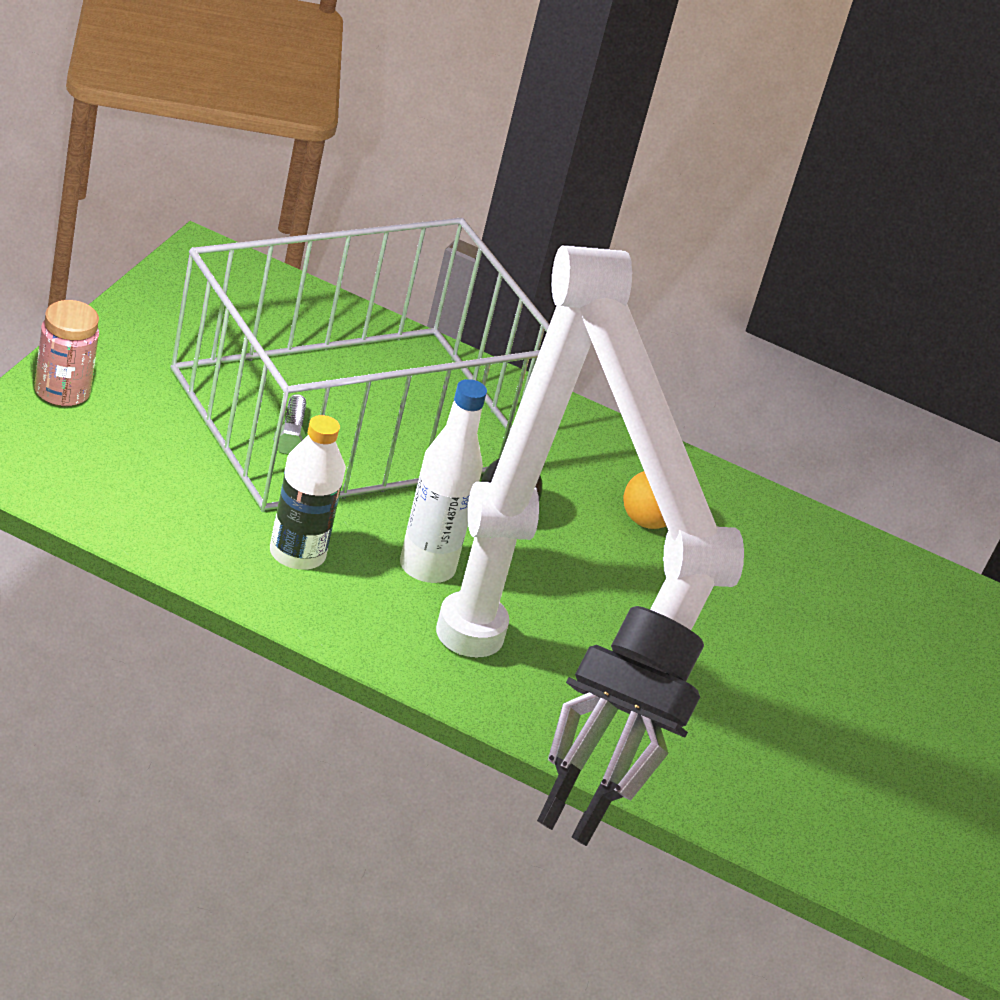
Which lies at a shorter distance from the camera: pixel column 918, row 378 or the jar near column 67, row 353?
the jar near column 67, row 353
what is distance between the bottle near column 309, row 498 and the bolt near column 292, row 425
about 0.21 meters
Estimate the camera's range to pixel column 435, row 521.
about 2.70 meters
